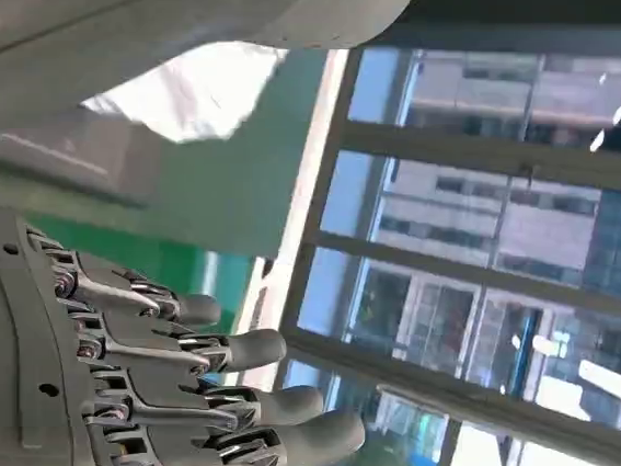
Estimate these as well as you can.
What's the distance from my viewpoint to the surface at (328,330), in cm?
272 cm
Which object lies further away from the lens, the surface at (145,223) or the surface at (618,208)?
the surface at (618,208)
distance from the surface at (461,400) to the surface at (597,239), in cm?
99 cm
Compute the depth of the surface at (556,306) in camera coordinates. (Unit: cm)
235 cm
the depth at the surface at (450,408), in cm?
242 cm
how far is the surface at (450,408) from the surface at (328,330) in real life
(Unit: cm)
74 cm
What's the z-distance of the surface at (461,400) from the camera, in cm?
242 cm
